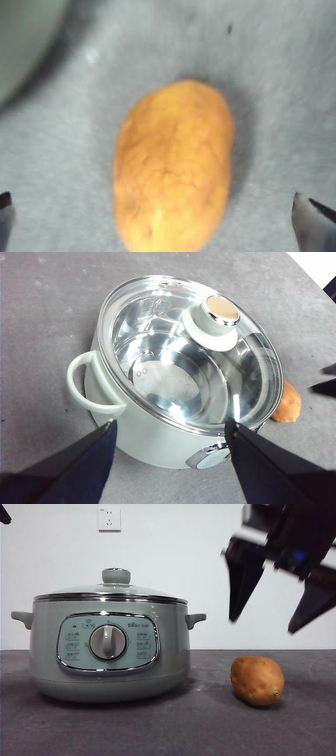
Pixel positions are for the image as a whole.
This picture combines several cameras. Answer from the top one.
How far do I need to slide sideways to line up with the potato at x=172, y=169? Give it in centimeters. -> Right: 0.8 centimetres
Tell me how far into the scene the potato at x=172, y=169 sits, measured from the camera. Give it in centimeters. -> 17.8 centimetres
